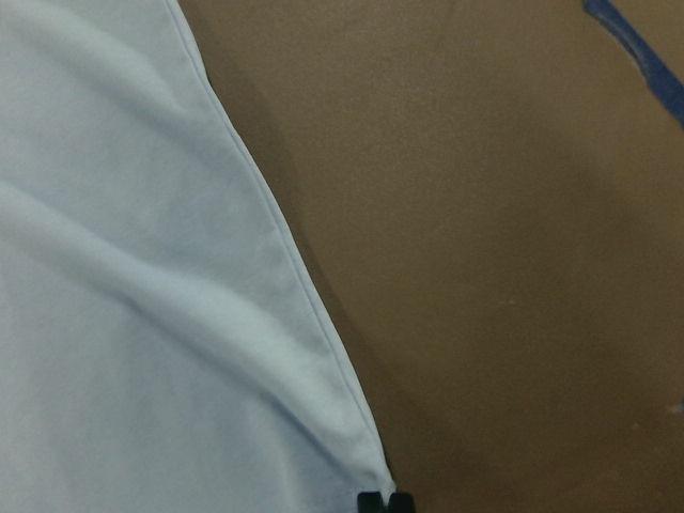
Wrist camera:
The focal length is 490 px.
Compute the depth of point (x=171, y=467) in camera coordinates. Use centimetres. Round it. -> 19
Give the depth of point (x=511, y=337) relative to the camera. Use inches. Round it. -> 7
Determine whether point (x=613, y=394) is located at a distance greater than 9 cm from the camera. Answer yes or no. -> Yes.
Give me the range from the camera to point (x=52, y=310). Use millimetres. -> 215
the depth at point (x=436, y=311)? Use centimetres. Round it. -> 18
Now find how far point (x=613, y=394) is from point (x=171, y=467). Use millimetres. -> 160
